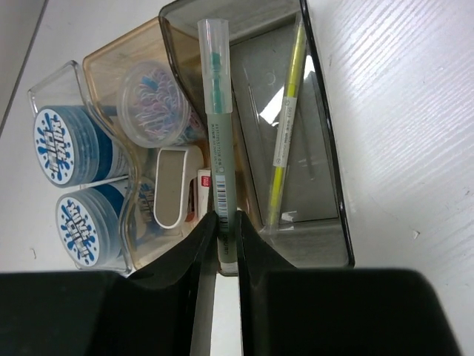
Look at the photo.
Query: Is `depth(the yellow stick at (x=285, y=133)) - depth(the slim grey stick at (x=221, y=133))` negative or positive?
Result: positive
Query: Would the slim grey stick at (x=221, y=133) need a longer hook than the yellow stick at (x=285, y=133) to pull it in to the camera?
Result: no
